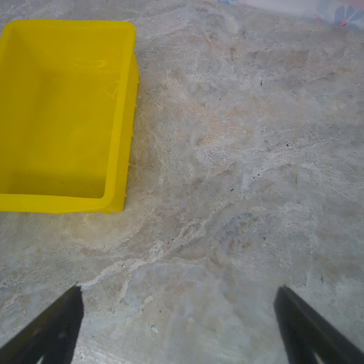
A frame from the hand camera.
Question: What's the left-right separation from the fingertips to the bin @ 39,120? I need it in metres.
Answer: 0.217 to the left

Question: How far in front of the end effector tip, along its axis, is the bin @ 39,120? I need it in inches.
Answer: 10.3

